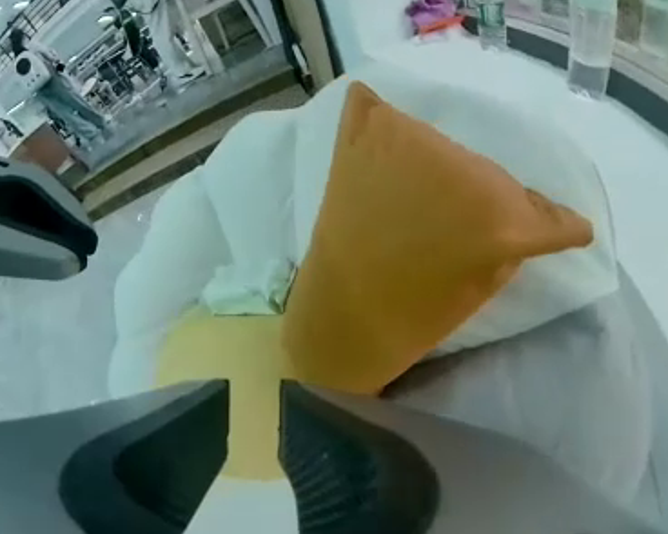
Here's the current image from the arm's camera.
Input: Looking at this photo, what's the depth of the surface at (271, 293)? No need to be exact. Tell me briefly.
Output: The distance between the lens and the surface at (271, 293) is 474mm.
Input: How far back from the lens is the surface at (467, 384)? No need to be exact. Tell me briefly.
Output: The surface at (467, 384) is at a depth of 258mm.
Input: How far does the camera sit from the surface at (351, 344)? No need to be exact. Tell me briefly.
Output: The z-distance from the camera to the surface at (351, 344) is 243mm.
